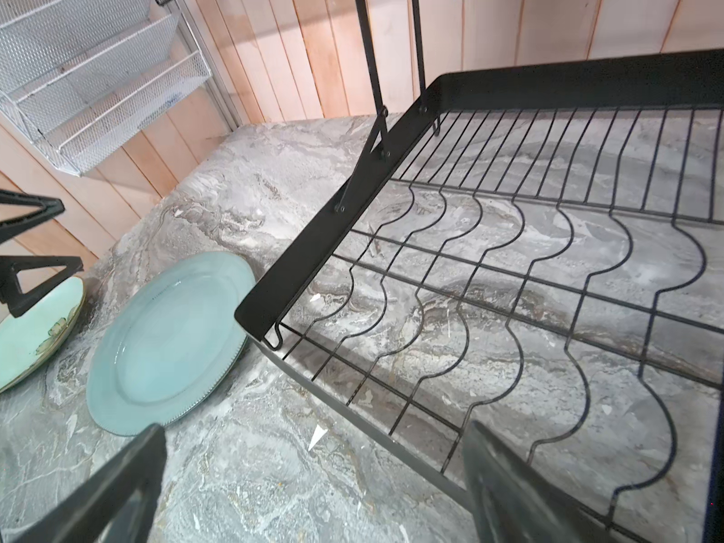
Point <205, 185> sits 58 cm from the camera.
The distance from point <241, 402> to point <449, 138> is 42 cm.
The distance from the camera to point <393, 265> is 33 cm.
From the lens, point <112, 394> is about 31 cm away.
Comparing point <372, 353> with point <449, 138>, the object at greater depth is point <449, 138>.
Looking through the camera, point <35, 469> is about 27 cm away.
The depth of point <241, 402> is 28 cm.
